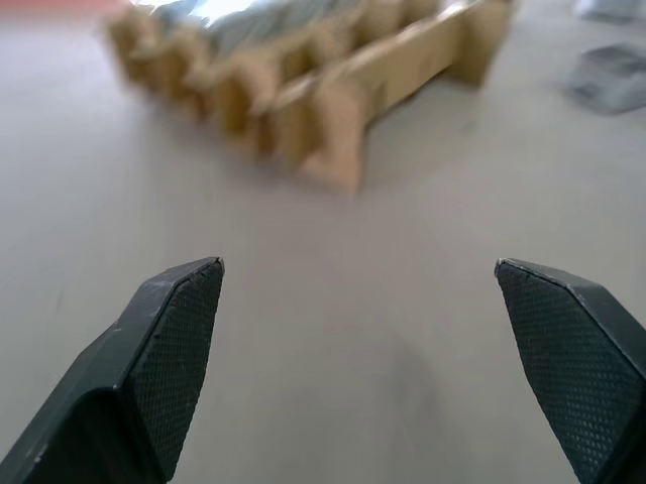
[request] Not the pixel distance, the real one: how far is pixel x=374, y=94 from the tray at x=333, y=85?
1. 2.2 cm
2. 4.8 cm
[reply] 2. 4.8 cm
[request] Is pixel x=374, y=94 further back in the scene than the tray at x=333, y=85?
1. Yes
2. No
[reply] 1. Yes
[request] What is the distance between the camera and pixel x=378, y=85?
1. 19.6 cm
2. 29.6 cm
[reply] 1. 19.6 cm
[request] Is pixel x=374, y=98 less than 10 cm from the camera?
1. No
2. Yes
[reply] 1. No
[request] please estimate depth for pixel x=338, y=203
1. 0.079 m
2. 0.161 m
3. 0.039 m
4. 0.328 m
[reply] 2. 0.161 m
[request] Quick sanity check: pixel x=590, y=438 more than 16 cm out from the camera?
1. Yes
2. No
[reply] 2. No
